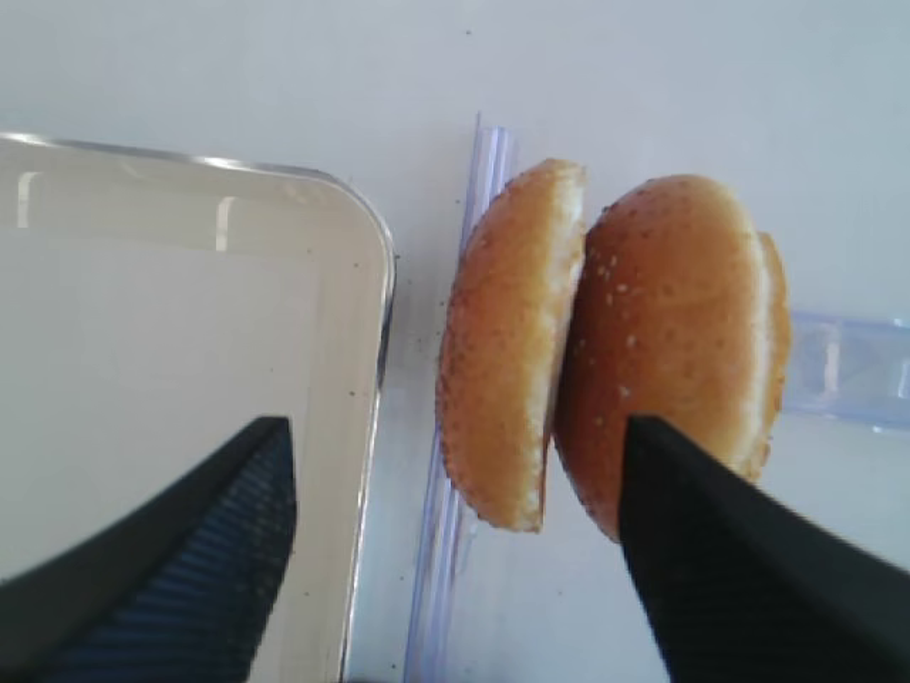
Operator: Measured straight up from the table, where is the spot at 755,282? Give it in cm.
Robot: 9.5 centimeters
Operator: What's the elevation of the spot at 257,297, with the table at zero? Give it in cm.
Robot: 0.0 centimeters
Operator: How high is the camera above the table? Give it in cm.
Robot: 23.4 centimeters
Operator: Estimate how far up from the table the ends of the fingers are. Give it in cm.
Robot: 11.6 centimeters
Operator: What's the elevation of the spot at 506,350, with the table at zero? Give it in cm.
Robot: 10.0 centimeters
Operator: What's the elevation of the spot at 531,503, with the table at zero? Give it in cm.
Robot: 9.2 centimeters
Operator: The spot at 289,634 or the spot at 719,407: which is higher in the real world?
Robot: The spot at 719,407
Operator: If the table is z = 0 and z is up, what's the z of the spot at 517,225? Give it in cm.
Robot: 9.0 centimeters
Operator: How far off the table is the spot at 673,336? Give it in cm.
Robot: 9.4 centimeters
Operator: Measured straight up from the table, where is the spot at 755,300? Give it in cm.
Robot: 9.6 centimeters
